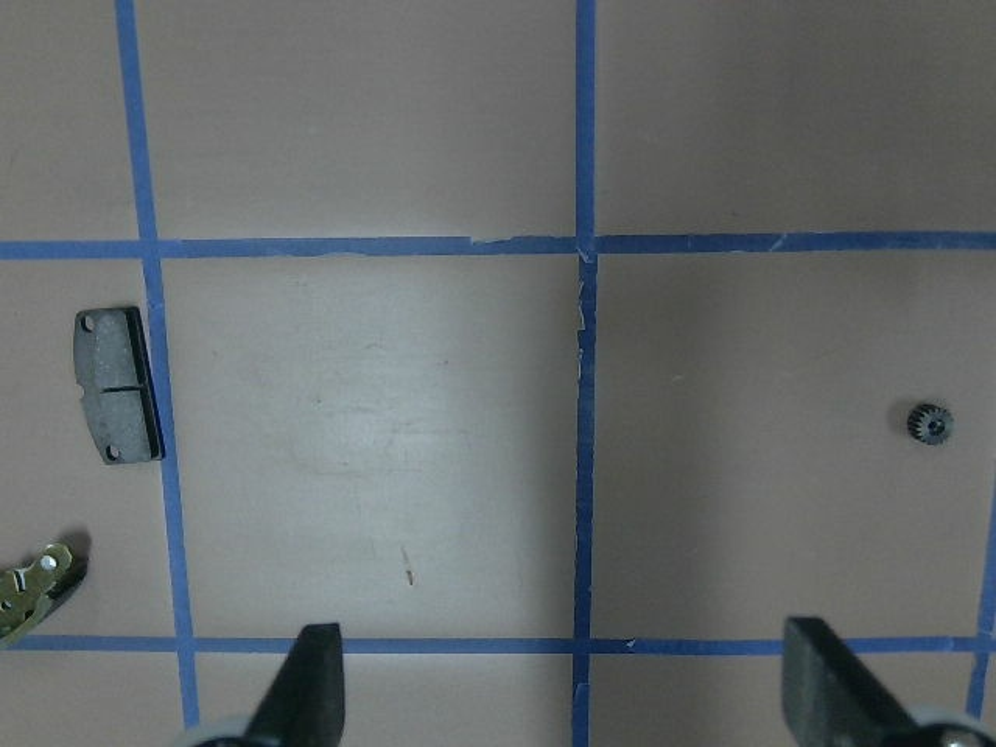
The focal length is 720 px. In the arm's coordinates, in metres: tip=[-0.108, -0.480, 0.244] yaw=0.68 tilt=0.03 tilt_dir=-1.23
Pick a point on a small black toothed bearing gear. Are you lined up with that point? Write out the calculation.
Small black toothed bearing gear: at (928, 424)
Where the gripper would land: (531, 413)
Offset right in the picture ≈ 0.222 m
Offset up in the picture ≈ -0.010 m
Picture right, in the arm's axes = (cos(yaw), sin(yaw)) = (cos(0.68), sin(0.68)) = (0.778, 0.629)
Picture up, in the arm's axes = (-sin(yaw), cos(yaw)) = (-0.629, 0.778)
Move = offset right × picture right + offset up × picture up = 0.222 × (0.778, 0.629) + (-0.010) × (-0.629, 0.778) = (0.179, 0.132) m
Goal = tip + move = (-0.108, -0.480) + (0.179, 0.132) = (0.071, -0.348) m
Distance to move = √(0.179² + 0.132²) = 0.222 m
Lined up (within 0.02 m)? 0.222 ≥ 0.02, so no
